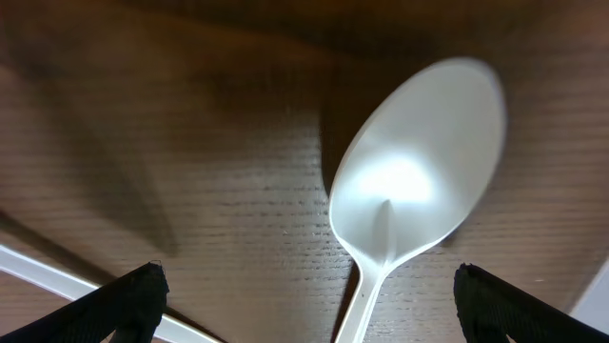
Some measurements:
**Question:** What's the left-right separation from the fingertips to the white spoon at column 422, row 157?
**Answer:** 2.9 cm to the right

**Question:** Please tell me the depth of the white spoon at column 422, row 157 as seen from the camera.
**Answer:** 7.5 cm

